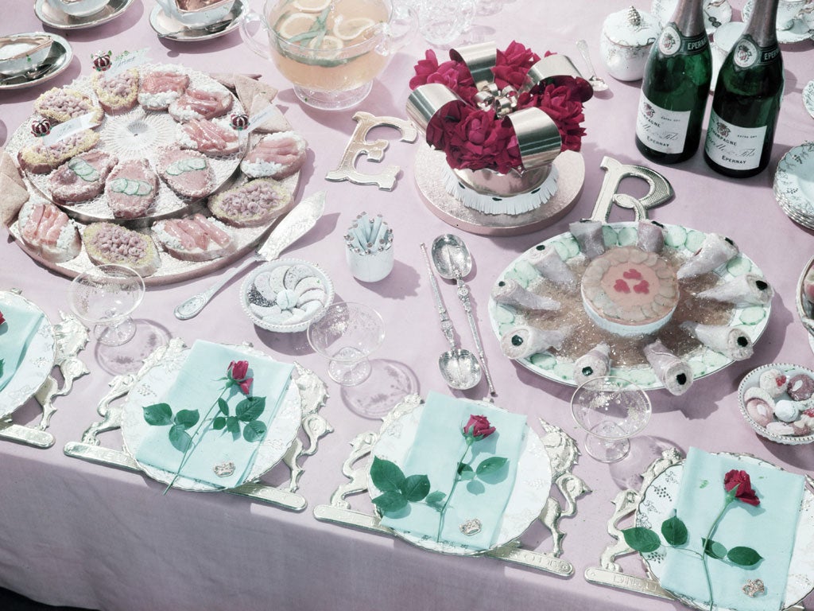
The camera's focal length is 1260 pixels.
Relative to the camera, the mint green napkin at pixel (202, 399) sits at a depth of 1405 mm.
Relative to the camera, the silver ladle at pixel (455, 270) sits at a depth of 1538 mm.
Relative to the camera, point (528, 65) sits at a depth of 1557 mm.
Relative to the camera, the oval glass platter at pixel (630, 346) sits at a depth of 1416 mm.
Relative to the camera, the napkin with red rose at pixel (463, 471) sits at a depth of 1322 mm.
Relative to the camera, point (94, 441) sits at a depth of 1410 mm.
